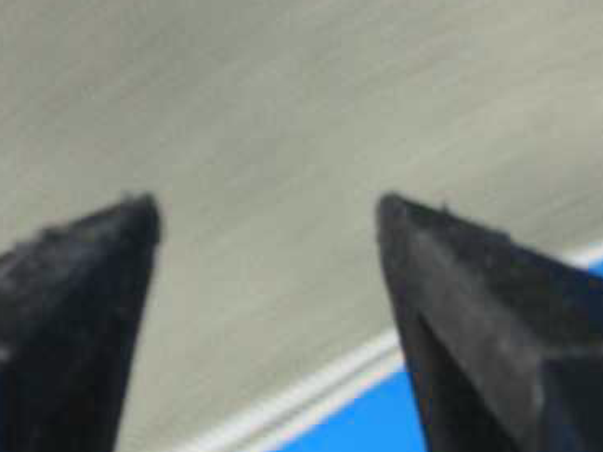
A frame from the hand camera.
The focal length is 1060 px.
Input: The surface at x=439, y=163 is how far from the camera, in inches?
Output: 10.6
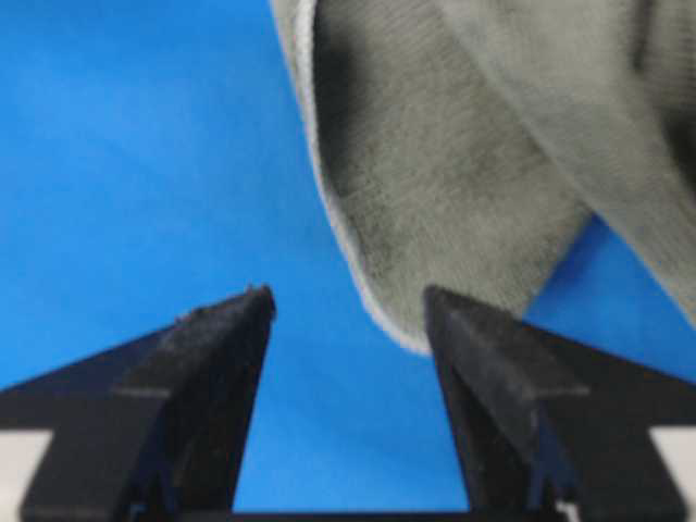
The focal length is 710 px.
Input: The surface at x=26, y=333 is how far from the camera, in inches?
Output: 10.0
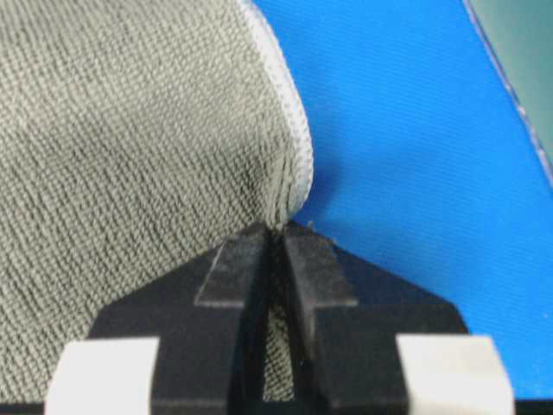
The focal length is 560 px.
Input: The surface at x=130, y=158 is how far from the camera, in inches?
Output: 6.1
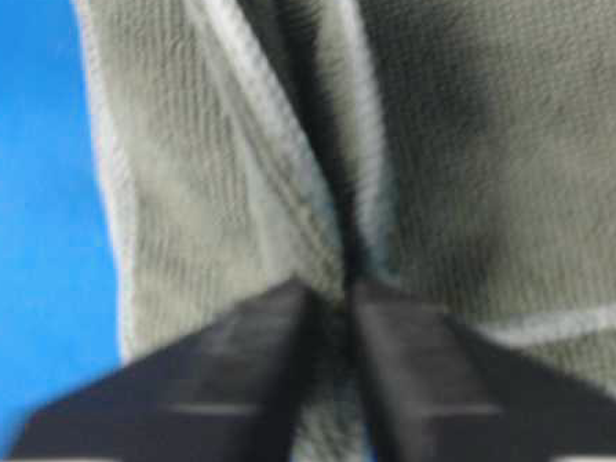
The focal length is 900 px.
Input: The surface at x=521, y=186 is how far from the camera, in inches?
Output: 7.2
